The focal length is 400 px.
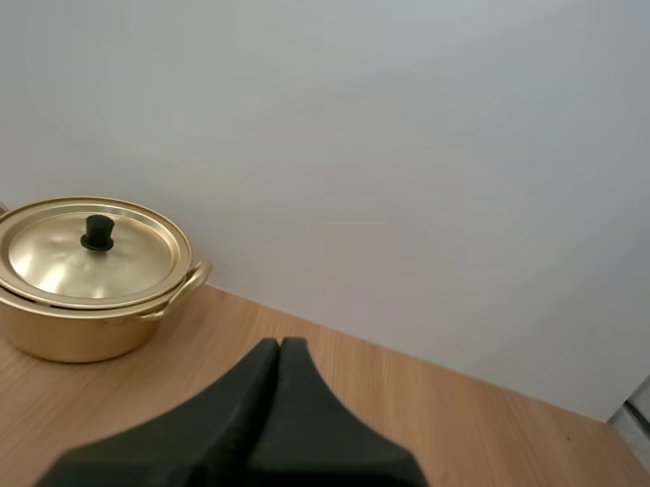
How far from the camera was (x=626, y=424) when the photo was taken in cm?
51.2

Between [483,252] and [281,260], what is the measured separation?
0.234 metres

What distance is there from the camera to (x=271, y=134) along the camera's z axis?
0.416 meters

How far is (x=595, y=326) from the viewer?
46.5 centimetres

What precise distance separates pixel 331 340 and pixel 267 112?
27.7 centimetres

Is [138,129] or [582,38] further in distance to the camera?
[138,129]

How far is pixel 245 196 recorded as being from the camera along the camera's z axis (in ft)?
1.473

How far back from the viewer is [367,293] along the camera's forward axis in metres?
0.482

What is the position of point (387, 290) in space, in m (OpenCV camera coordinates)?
(0.072, 0.052, 0.477)

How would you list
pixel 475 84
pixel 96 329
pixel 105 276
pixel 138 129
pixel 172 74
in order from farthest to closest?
pixel 138 129 > pixel 172 74 > pixel 475 84 > pixel 105 276 > pixel 96 329

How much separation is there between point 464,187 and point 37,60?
471 millimetres

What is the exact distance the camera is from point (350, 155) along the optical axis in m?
0.416

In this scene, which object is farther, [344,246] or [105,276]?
[344,246]

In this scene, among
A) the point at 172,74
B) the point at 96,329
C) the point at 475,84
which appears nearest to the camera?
the point at 96,329

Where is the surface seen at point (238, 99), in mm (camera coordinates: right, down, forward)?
(-92, -153, 406)

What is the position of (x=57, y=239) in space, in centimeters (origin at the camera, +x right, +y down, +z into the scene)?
(-24.4, -0.7, 35.2)

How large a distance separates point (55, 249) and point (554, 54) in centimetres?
48.0

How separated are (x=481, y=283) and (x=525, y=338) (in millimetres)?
98

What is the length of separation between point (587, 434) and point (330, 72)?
0.536 m

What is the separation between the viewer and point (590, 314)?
45.9cm

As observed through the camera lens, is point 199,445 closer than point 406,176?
Yes

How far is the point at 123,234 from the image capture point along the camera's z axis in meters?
0.391

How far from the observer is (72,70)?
0.412 m
